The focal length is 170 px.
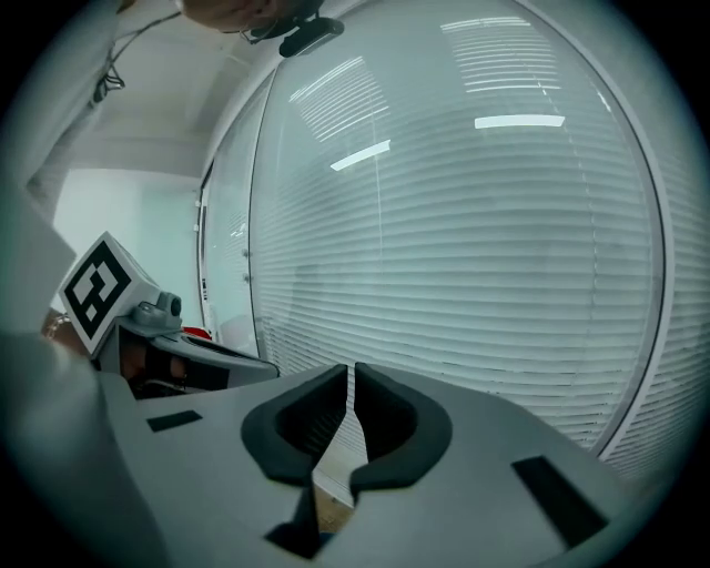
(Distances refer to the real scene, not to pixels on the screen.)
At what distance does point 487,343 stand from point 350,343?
0.270 metres

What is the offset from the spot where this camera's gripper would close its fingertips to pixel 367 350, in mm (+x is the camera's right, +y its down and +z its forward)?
(34, 97, 232)

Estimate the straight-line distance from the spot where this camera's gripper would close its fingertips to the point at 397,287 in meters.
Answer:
0.204

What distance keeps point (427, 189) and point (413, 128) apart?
0.131 meters

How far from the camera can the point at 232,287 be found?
2.338 feet

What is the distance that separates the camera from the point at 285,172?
437 mm

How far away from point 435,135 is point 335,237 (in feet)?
0.900

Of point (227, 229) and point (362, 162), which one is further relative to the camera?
point (227, 229)

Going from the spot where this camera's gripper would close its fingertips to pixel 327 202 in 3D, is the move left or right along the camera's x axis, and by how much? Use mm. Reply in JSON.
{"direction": "left", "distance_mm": 54}

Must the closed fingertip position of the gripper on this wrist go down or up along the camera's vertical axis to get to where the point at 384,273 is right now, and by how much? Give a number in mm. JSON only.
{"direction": "up", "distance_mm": 64}

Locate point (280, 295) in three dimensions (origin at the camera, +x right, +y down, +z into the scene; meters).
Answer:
(-0.232, 0.050, 0.493)

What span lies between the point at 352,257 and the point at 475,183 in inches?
9.92

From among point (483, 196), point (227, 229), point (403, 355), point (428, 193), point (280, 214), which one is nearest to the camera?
point (483, 196)

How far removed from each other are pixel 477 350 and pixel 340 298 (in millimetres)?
280

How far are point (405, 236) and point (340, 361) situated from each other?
0.318 meters

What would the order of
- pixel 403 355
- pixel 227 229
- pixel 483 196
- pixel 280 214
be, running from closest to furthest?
pixel 483 196 < pixel 403 355 < pixel 280 214 < pixel 227 229

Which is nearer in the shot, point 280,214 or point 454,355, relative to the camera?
point 454,355

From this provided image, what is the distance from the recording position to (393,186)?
0.272 meters

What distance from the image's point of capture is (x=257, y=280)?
22.02 inches

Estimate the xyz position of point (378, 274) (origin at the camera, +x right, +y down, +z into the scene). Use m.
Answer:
(0.044, -0.009, 0.306)

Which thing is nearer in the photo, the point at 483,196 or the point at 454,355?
the point at 483,196

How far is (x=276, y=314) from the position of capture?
0.515m

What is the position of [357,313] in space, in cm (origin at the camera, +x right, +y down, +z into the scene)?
(0.6, 7.1, 34.5)

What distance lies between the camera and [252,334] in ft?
2.051

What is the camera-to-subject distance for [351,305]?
35.2cm

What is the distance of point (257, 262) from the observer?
548 millimetres

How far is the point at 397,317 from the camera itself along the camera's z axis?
0.969 ft
